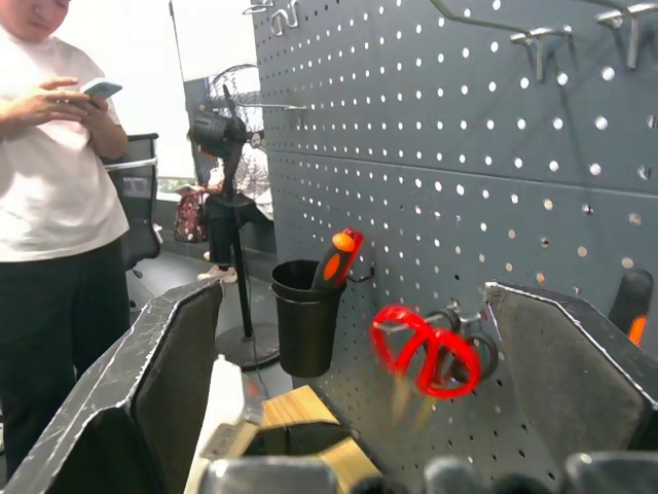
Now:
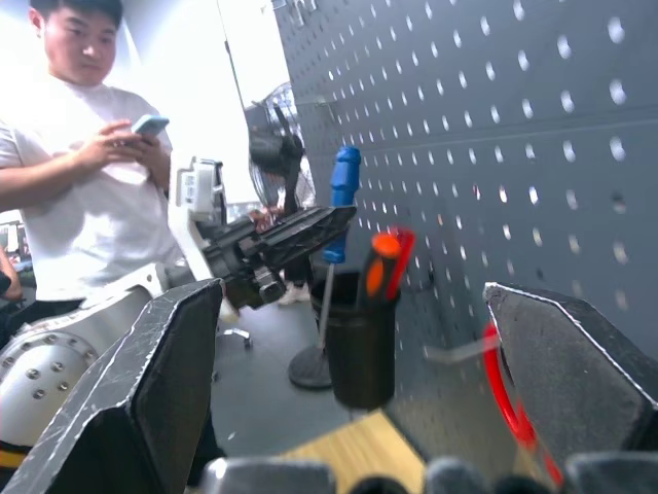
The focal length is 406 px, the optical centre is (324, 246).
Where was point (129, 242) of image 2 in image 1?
[61, 208]
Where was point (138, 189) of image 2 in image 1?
[77, 153]
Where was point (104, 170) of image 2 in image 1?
[40, 127]
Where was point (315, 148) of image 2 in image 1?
[276, 145]
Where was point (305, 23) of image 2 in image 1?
[284, 34]
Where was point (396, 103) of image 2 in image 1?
[361, 127]
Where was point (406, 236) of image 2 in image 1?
[357, 235]
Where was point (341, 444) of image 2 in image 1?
[273, 411]
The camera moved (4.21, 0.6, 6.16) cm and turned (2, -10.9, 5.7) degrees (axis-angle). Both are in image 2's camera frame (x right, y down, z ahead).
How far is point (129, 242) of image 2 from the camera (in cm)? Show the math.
In image 1: (61, 208)
Lens distortion: small
With the camera's turn undone = (61, 208) rotated by (-2, 10.9, -5.7) degrees = (158, 245)
Parallax in x = 158 − 129 = 29 px
Pixels from centre = 158 − 324 = -166 px
Depth = (focal length × move right − pixels from centre × move ahead) / parallax = (406 × 4.21 − (-166) × 6.16) / 29 = (1709.26 − (-1022.56)) / 29 = 2731.82 / 29 = 94.2 cm
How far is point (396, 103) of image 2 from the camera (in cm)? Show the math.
In image 1: (361, 127)
Lens distortion: small
With the camera's turn undone = (361, 127) rotated by (-2, 10.9, -5.7) degrees = (429, 132)
Parallax in x = 429 − 396 = 33 px
Pixels from centre = 429 − 324 = 105 px
Depth = (focal length × move right − pixels from centre × move ahead) / parallax = (406 × 4.21 − 105 × 6.16) / 33 = (1709.26 − 646.8) / 33 = 1062.46 / 33 = 32.2 cm
